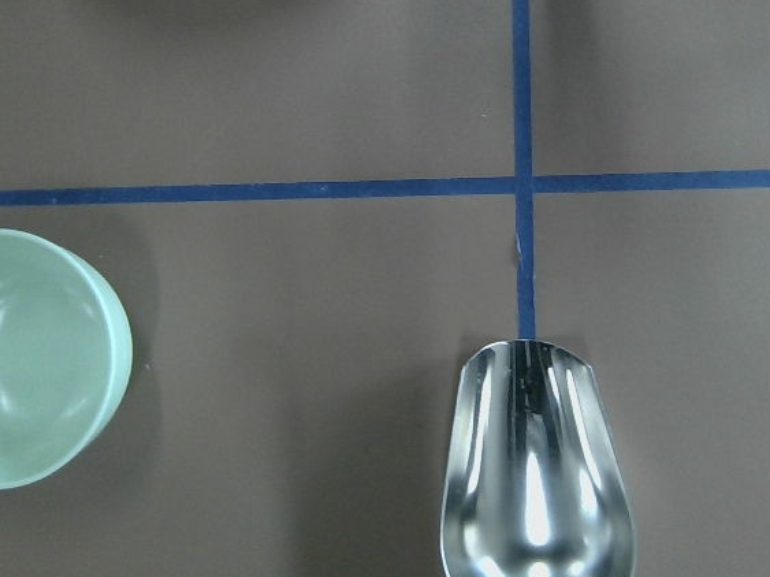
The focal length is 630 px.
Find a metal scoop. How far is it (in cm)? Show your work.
Position in the image: (534, 507)
Edge pixels: (447, 463), (617, 463)
Size in the image = 617 − 447 = 170 px
True size ≈ 9.1 cm
Distance from the camera = focal length × true size / size in the image = 630 × 9.1 / 170 = 33.7 cm
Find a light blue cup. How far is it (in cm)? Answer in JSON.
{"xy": [60, 337], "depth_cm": 38.0}
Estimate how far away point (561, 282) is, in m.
0.36
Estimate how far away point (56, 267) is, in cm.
37.0
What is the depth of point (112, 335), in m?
0.34
